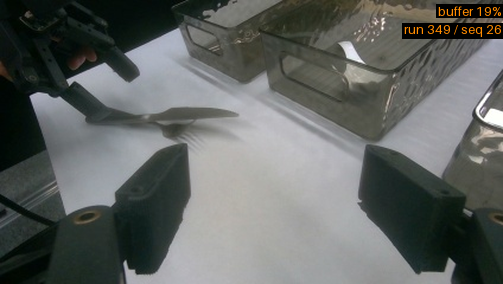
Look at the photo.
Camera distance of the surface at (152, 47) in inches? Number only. 18.9
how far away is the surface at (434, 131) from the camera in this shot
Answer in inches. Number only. 9.2
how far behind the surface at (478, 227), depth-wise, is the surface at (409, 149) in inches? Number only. 6.6
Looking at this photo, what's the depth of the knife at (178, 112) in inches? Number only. 11.6
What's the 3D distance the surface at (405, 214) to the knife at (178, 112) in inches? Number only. 10.3
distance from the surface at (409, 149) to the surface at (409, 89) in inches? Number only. 2.1
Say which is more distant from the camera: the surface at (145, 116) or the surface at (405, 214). surface at (145, 116)
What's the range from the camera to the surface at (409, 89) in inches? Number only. 8.6
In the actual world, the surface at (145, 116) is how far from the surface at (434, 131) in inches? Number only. 12.1
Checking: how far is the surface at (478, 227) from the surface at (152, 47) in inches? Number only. 20.6
